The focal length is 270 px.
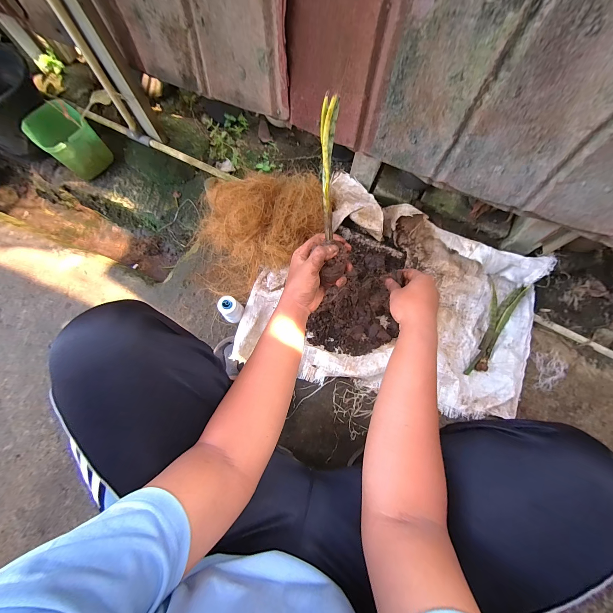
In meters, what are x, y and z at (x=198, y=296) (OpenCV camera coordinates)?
(-0.320, -0.031, 0.789)

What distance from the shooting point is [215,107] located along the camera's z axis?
0.937 m

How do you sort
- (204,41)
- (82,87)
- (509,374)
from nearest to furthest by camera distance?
1. (204,41)
2. (509,374)
3. (82,87)

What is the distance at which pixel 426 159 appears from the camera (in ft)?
1.944

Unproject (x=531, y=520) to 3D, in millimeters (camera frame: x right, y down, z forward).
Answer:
(239, 227, 283)

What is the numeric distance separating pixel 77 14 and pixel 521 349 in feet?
4.343

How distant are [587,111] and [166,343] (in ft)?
2.379

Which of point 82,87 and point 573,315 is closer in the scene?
point 573,315

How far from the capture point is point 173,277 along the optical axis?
2.663 feet

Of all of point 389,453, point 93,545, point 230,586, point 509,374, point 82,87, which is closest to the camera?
point 93,545

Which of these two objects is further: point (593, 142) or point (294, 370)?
point (593, 142)

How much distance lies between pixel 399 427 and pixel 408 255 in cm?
60.6

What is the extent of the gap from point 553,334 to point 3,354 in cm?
156.7

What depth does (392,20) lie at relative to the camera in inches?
16.74

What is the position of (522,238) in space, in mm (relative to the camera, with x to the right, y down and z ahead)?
(614, -194, 758)

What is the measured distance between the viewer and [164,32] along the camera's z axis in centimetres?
59.4

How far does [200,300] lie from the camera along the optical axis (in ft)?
2.585

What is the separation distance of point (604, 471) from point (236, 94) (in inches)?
35.76

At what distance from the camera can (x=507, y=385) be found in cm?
71.3

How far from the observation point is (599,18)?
34.8cm

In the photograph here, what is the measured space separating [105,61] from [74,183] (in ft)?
1.363

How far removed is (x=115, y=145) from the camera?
2.846 ft

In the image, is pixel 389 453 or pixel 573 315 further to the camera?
pixel 573 315
